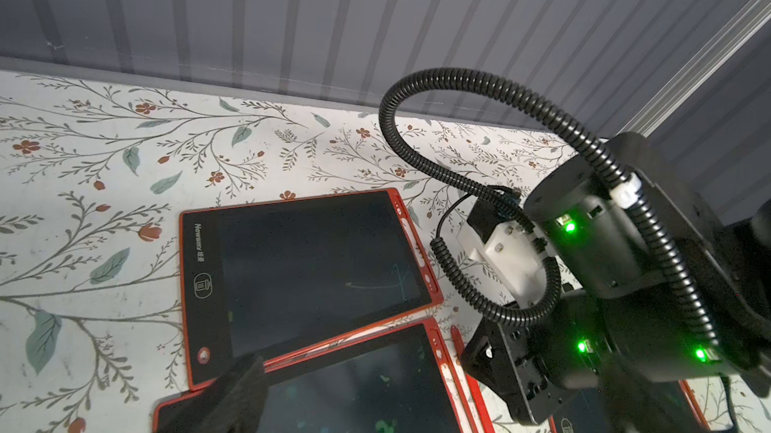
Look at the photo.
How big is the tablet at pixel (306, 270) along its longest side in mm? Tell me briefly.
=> About 223 mm.
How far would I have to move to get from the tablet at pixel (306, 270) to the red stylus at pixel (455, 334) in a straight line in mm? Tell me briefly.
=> Around 157 mm.
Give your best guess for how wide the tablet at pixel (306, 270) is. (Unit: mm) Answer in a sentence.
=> I'd estimate 141 mm.
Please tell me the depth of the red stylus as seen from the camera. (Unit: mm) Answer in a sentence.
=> That's 343 mm.
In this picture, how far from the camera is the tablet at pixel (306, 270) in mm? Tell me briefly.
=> About 323 mm from the camera.
